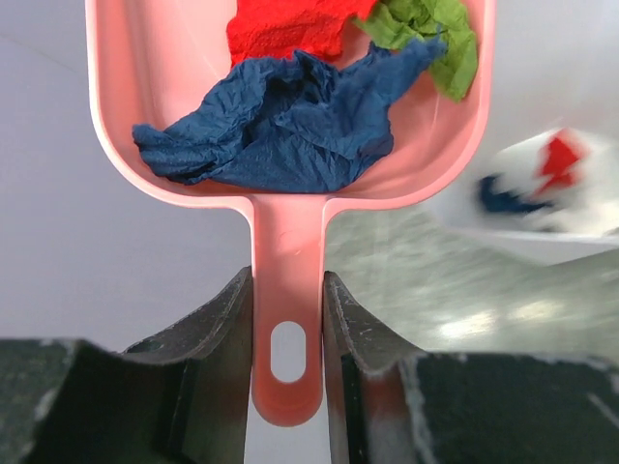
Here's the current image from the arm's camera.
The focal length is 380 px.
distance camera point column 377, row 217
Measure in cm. 54.8 cm
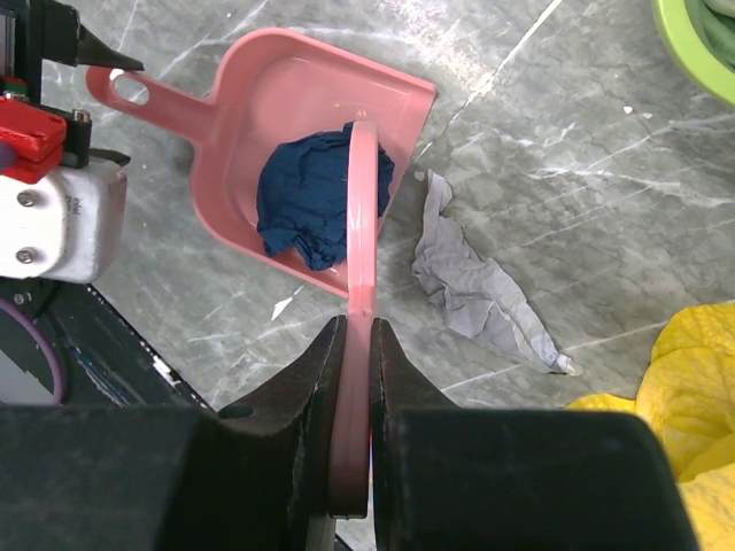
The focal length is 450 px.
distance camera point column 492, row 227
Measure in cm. 28.2 cm
